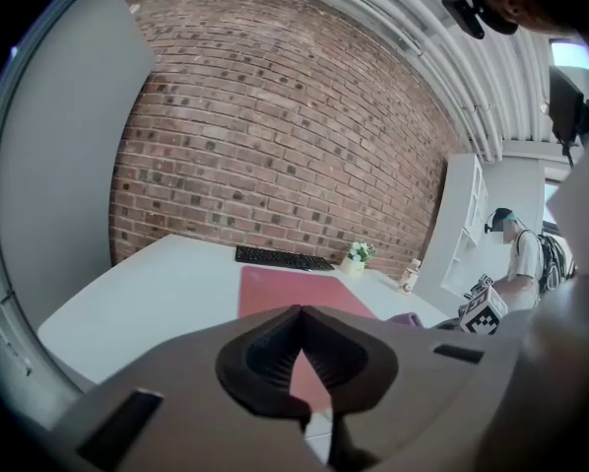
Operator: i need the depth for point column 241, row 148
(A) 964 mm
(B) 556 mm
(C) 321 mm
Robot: (B)
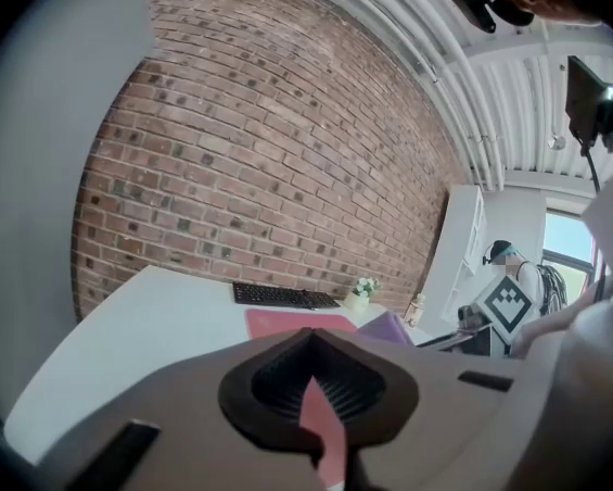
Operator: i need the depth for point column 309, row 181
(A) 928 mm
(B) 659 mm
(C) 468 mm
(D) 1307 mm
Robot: (B)
